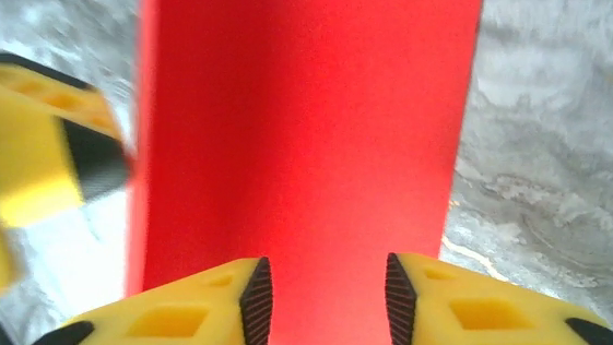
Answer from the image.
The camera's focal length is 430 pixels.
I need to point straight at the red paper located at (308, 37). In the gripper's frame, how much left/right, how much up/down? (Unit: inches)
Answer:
left: 0.2 inches, up: 1.4 inches
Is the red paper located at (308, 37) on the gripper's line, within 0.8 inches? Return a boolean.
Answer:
false
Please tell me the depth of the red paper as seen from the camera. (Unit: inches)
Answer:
5.5 inches
